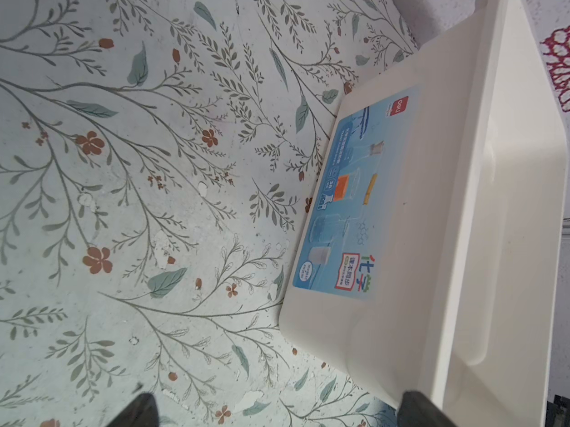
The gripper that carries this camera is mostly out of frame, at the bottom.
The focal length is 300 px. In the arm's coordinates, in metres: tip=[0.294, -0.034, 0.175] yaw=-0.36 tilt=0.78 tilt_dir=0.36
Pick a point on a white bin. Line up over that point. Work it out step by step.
White bin: at (450, 214)
Where the gripper would land: (143, 310)
Offset right in the image: about 0.135 m
Offset up in the image: about 0.065 m
Image right, in the arm's axes = (cos(yaw), sin(yaw)) = (cos(-0.36), sin(-0.36)) = (0.936, -0.352)
Image up, in the arm's axes = (-sin(yaw), cos(yaw)) = (0.352, 0.936)
Move = offset right * image right + offset up * image up = 0.135 * (0.936, -0.352) + 0.065 * (0.352, 0.936) = (0.149, 0.013) m
Target = tip + move = (0.294, -0.034) + (0.149, 0.013) = (0.443, -0.021) m
Length of the move = sqrt(0.149^2 + 0.013^2) = 0.150 m
Lined up already (within 0.02 m)? 0.150 >= 0.02, so no
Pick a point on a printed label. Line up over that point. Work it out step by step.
Printed label: at (350, 216)
Where the gripper would land: (143, 310)
Offset right in the image: about 0.151 m
Offset up in the image: about 0.070 m
Image right, in the arm's axes = (cos(yaw), sin(yaw)) = (cos(-0.36), sin(-0.36)) = (0.936, -0.352)
Image up, in the arm's axes = (-sin(yaw), cos(yaw)) = (0.352, 0.936)
Move = offset right * image right + offset up * image up = 0.151 * (0.936, -0.352) + 0.070 * (0.352, 0.936) = (0.166, 0.012) m
Target = tip + move = (0.294, -0.034) + (0.166, 0.012) = (0.460, -0.022) m
Length of the move = sqrt(0.166^2 + 0.012^2) = 0.166 m
Lined up already (within 0.02 m)? 0.166 >= 0.02, so no
